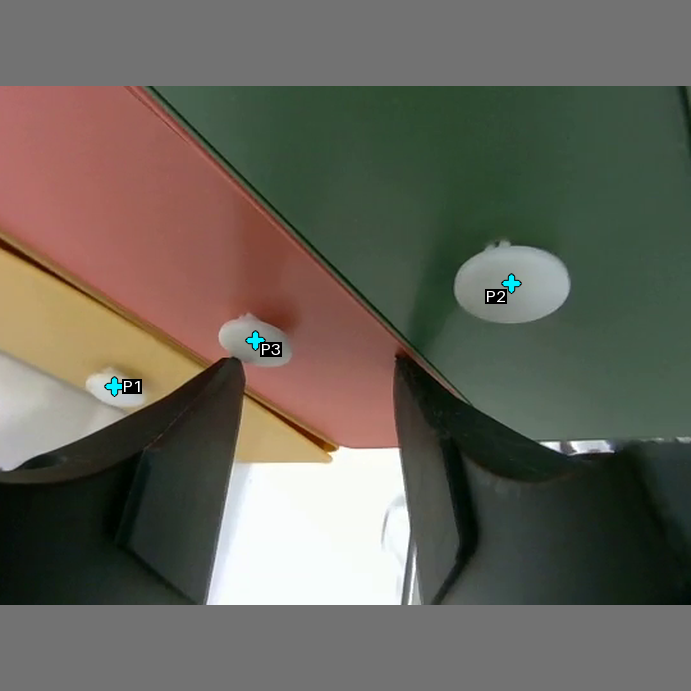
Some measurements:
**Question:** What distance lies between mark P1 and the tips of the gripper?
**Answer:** ~8 cm

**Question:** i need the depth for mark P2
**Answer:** ~9 cm

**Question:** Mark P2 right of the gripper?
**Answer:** yes

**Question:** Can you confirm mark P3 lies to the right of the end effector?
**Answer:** no

